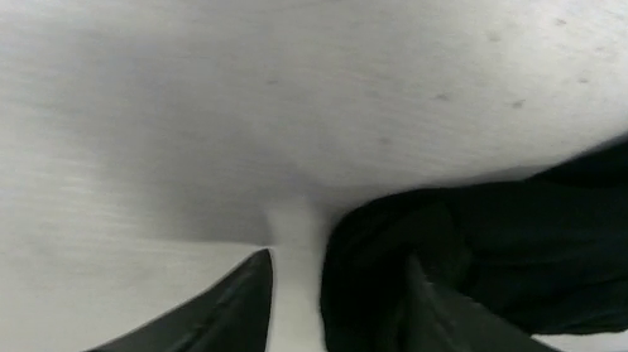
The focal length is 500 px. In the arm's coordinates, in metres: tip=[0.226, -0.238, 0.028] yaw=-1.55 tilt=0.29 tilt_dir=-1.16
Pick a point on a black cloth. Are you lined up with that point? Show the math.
Black cloth: at (576, 247)
Going straight down, the gripper lands at: (332, 234)
Offset right in the picture ~ 0.087 m
Offset up in the picture ~ -0.019 m
Picture right, in the arm's axes = (cos(yaw), sin(yaw)) = (cos(-1.55), sin(-1.55)) = (0.021, -1.000)
Picture up, in the arm's axes = (-sin(yaw), cos(yaw)) = (1.000, 0.021)
Move = offset right * picture right + offset up * picture up = 0.087 * (0.021, -1.000) + (-0.019) * (1.000, 0.021) = (-0.017, -0.087) m
Goal = tip + move = (0.226, -0.238) + (-0.017, -0.087) = (0.209, -0.325) m
Distance to move = sqrt((-0.017)**2 + (-0.087)**2) = 0.089 m
Lined up (within 0.02 m)? 0.089 >= 0.02, so no
